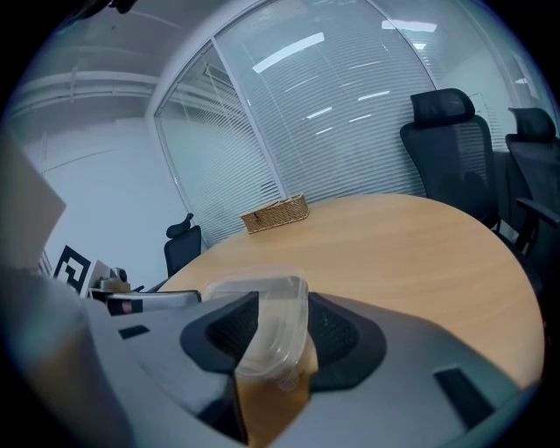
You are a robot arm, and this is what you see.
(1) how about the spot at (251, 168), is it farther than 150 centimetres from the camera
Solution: no
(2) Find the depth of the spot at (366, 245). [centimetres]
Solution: 23.6
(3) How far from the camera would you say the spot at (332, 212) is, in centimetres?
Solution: 49.1
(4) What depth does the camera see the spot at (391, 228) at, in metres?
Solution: 0.244
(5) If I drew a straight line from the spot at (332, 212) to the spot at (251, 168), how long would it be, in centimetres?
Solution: 63.2
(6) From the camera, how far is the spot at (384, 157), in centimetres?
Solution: 54.8
